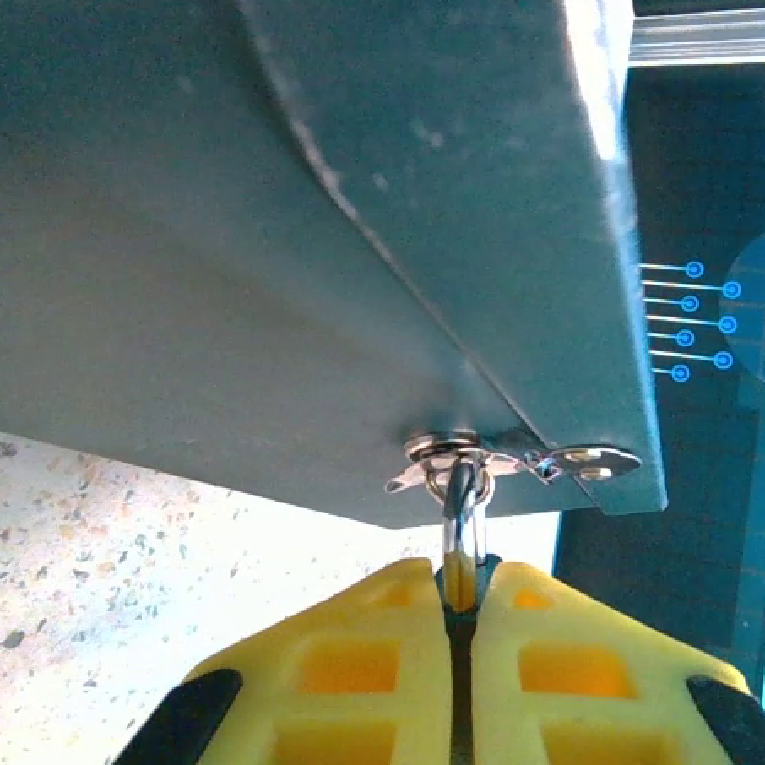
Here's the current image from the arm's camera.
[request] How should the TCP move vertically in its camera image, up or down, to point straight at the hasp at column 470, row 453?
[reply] Up
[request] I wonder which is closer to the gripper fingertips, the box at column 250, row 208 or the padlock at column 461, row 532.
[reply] The padlock
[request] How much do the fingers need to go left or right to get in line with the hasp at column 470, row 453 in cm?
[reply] 0.1 centimeters right
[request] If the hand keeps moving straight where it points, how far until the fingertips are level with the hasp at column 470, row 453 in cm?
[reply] 1.1 centimeters
